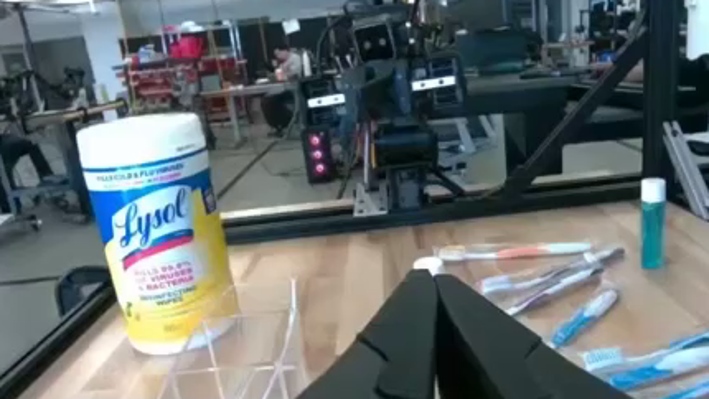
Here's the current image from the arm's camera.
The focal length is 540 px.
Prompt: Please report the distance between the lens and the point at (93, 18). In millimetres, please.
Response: Around 4957 mm.

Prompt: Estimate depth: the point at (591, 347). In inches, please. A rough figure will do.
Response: Around 17 in.

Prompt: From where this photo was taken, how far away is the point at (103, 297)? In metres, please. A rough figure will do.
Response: Around 0.64 m.

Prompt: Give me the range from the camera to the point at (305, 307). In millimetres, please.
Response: Around 582 mm.

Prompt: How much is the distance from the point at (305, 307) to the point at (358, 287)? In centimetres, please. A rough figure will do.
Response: Around 7 cm.

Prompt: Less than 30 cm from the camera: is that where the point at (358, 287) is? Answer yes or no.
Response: No.

